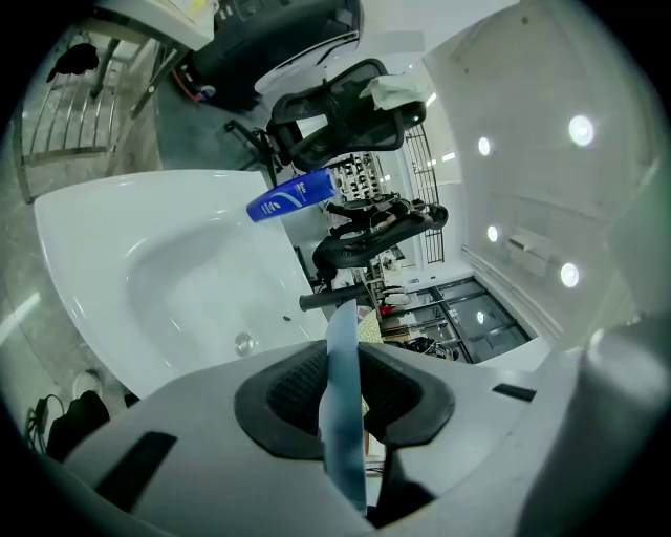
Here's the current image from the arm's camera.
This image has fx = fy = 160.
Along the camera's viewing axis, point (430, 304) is 4.8 meters out.
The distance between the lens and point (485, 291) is 4.3 meters.
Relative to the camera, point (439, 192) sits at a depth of 4.8 meters.
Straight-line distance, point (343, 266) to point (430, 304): 5.2 meters.
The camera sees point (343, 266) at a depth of 0.8 meters.
